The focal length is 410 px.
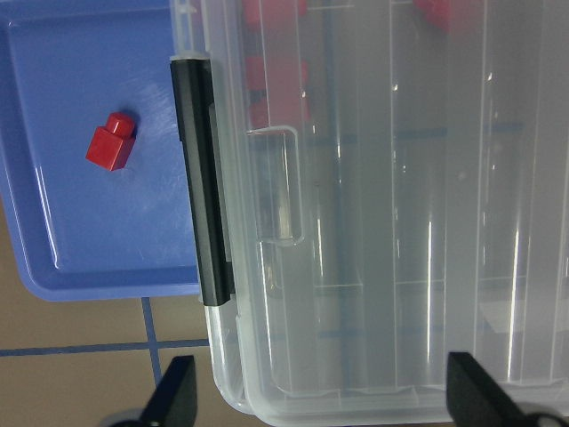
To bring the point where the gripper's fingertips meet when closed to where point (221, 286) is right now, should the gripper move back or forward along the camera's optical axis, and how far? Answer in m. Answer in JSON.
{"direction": "forward", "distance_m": 0.147}

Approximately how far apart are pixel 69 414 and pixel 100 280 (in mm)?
209

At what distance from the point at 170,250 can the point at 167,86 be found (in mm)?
183

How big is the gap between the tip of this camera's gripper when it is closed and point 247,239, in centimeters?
15.0

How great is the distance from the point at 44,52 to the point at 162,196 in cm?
19.3

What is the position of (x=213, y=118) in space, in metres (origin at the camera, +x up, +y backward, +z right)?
(0.066, -0.281, -0.050)

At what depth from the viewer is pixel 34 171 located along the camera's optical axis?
18.21 inches

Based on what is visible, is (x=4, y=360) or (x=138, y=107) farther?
(x=4, y=360)

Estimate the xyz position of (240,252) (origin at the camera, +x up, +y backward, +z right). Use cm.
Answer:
(-2.7, -29.9, -3.4)

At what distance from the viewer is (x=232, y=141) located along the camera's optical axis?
0.924 feet

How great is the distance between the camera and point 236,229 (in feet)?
0.970

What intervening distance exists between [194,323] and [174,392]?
40.3 cm

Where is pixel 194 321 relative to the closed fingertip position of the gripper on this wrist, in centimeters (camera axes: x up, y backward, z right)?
(-7.3, -34.6, -12.6)

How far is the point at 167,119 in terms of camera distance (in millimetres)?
449

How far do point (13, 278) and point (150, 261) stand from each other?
0.564 feet

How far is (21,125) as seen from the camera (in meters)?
0.448

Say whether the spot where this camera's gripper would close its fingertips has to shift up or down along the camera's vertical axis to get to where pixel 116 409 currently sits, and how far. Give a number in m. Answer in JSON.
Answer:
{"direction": "down", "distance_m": 0.197}

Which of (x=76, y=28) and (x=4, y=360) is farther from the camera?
(x=4, y=360)

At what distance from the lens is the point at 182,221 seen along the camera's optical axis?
1.554 feet

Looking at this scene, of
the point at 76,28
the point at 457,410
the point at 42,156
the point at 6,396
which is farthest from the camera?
the point at 6,396

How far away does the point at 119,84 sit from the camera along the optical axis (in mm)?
441

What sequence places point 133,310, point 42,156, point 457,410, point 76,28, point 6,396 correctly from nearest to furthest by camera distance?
1. point 457,410
2. point 76,28
3. point 42,156
4. point 133,310
5. point 6,396

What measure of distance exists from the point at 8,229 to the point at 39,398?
0.230 meters

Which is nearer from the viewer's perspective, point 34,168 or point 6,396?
point 34,168

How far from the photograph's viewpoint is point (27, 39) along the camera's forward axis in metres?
0.431

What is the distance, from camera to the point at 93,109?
1.469ft

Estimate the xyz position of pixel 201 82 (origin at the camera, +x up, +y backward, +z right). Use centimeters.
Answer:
(8.8, -27.5, -5.7)
